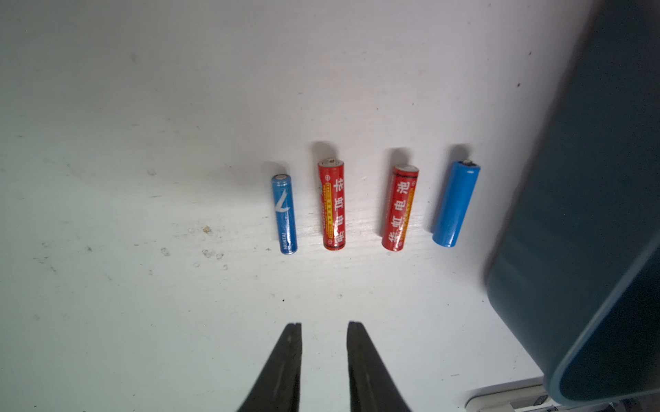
the red battery located at (404, 172) lateral offset from jaws (centimeters; count left as positive): -4
the blue battery located at (464, 175) lateral offset from jaws (centimeters; count left as positive): -7
the red battery located at (404, 172) distance to camera (centimeters): 12
estimated depth of the blue battery located at (464, 175) (centimeters): 12
